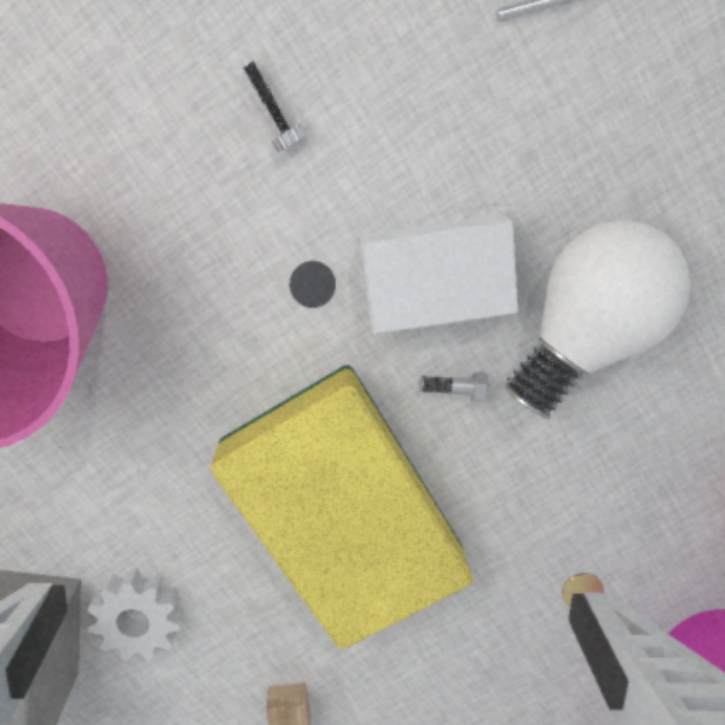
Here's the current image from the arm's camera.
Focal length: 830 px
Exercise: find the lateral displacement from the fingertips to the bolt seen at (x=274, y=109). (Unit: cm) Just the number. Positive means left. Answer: 2.0
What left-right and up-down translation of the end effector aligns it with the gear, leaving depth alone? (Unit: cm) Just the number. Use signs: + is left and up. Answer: 9.8, -16.5
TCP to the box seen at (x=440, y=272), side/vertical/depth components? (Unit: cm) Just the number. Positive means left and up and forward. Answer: -4.8, 2.0, 21.1
